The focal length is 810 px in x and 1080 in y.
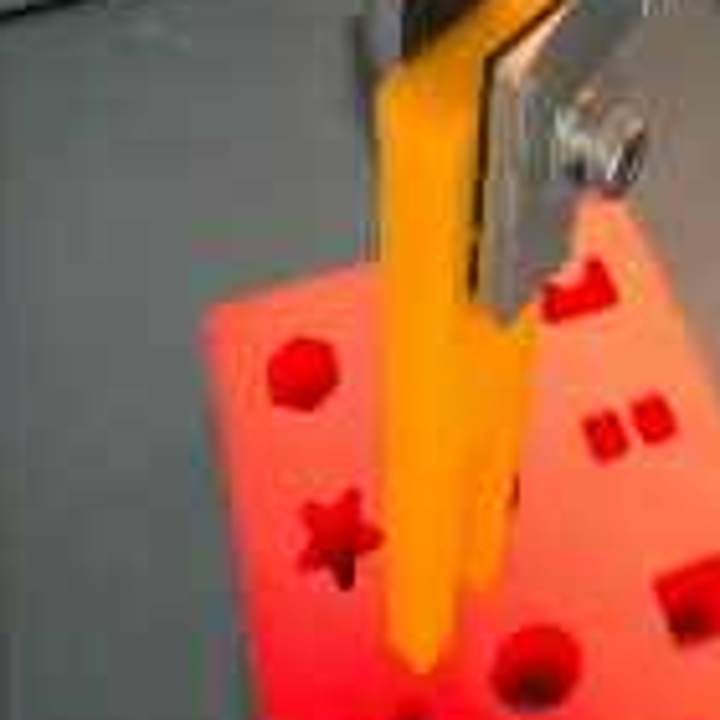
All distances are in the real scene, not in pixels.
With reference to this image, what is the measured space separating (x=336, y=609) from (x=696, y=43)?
1.413ft

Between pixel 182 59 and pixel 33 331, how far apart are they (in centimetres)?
19.8

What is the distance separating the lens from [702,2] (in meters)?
0.60

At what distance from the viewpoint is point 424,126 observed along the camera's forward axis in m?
0.12

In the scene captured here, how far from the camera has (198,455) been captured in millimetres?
433

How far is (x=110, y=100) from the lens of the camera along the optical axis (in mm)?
575

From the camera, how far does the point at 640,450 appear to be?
0.36m

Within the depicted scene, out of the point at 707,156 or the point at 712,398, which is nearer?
the point at 712,398

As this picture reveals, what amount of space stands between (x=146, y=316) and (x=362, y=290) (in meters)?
0.14

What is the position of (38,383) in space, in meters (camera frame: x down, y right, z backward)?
(0.010, -0.178, -0.462)

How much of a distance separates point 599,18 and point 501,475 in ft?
0.37

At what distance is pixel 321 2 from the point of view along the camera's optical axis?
617 mm

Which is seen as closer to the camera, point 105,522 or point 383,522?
point 383,522

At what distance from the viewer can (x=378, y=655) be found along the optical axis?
0.32 m

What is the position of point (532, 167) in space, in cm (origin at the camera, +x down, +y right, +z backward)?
(-2.0, 2.4, -11.2)

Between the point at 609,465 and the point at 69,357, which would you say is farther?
the point at 69,357

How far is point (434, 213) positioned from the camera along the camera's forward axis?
125 millimetres

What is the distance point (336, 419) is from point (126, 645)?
128mm

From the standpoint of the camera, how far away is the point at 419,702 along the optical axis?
317 millimetres

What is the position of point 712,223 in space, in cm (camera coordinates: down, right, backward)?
(-6.4, 22.1, -49.1)

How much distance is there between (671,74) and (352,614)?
1.289 feet

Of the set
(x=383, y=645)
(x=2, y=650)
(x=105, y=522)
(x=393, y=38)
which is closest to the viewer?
(x=393, y=38)

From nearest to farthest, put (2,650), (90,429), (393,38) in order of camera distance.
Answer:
(393,38), (2,650), (90,429)
